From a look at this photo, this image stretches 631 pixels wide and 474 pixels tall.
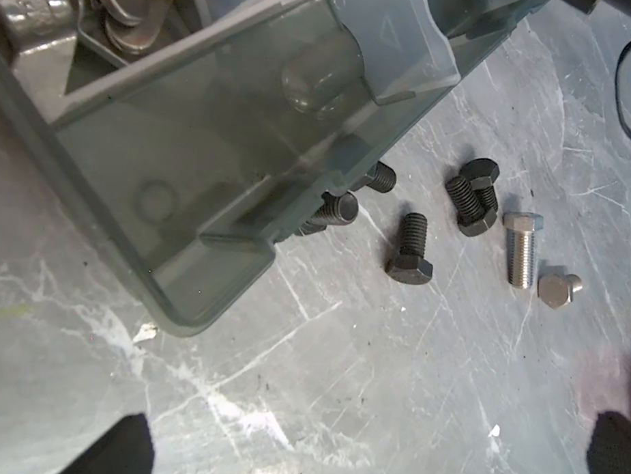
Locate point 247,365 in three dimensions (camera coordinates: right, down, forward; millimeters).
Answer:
(-27, 49, 205)

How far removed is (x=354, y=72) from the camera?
0.23m

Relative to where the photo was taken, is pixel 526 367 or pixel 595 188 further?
pixel 595 188

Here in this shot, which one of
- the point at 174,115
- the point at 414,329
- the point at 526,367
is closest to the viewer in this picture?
the point at 174,115

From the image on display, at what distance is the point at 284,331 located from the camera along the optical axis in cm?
21.5

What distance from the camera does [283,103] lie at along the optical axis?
206 mm

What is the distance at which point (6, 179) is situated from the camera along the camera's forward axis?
0.503 feet

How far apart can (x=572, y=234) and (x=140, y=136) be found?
36.7 cm

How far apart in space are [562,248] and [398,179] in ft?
0.70

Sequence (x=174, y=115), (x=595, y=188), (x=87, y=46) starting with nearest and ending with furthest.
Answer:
(x=87, y=46), (x=174, y=115), (x=595, y=188)

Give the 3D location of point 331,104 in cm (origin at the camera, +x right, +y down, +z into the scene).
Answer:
(0.8, -6.1, 22.1)

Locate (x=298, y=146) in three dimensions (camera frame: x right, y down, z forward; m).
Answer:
(-0.007, -0.040, 0.212)

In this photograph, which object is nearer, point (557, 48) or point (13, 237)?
point (13, 237)

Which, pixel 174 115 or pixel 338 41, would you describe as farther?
pixel 338 41

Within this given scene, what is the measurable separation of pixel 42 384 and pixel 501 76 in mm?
311

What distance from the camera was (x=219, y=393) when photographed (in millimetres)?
199

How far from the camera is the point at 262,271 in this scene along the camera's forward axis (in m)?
0.15

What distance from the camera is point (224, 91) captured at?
7.43 inches

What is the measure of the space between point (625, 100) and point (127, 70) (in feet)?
1.75

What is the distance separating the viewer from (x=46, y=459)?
0.543ft

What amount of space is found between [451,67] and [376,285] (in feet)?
0.37

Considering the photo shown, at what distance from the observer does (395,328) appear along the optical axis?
25.8 cm

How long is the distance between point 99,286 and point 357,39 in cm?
15.2
